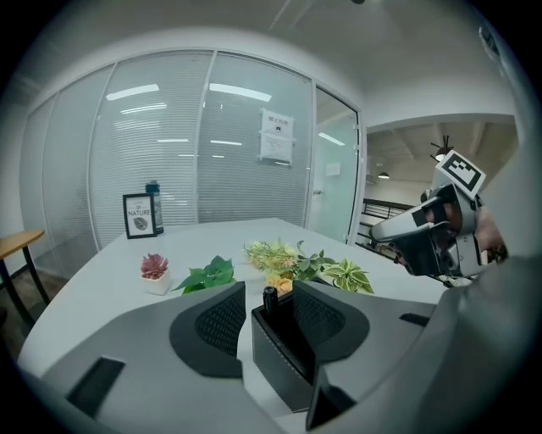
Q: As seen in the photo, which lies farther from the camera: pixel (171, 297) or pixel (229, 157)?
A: pixel (229, 157)
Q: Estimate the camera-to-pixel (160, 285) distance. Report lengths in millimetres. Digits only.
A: 194
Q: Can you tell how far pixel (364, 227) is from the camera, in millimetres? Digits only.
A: 1963
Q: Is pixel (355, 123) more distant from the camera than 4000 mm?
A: Nope.
